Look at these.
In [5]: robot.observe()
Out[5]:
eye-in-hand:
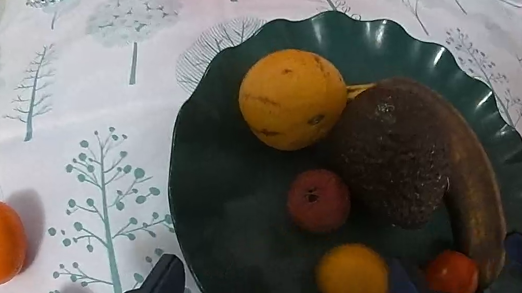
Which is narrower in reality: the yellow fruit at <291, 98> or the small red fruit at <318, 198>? The small red fruit.
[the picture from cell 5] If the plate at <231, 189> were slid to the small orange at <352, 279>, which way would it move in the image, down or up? Down.
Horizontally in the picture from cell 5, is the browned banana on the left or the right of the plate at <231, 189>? Right.
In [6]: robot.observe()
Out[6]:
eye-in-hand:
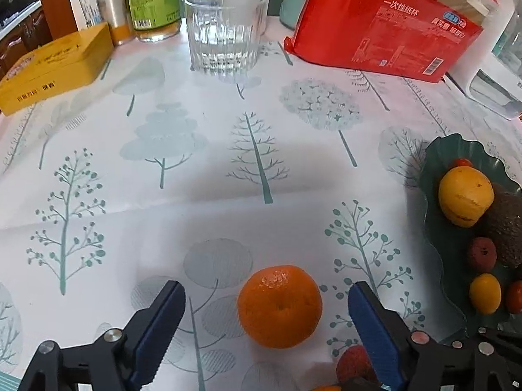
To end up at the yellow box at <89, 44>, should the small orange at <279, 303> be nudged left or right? Left.
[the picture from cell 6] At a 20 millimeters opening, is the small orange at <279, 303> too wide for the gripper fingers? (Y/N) Y.
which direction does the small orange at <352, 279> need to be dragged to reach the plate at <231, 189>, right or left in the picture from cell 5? Left.
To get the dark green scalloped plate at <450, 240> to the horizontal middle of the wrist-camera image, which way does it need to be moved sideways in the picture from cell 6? Left.
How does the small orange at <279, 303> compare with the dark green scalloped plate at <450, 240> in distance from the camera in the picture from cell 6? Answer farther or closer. Closer.
